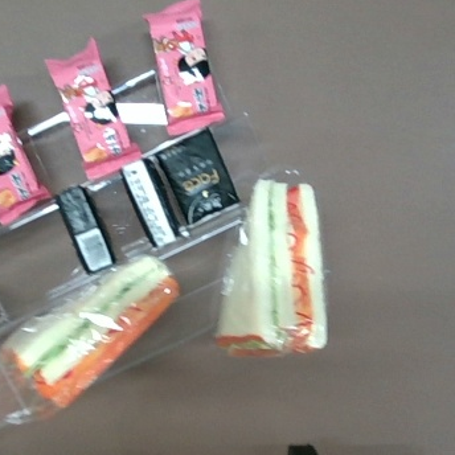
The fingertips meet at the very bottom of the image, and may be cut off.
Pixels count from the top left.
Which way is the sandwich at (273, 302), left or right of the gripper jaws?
Right
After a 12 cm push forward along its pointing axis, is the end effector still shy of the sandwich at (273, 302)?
Yes
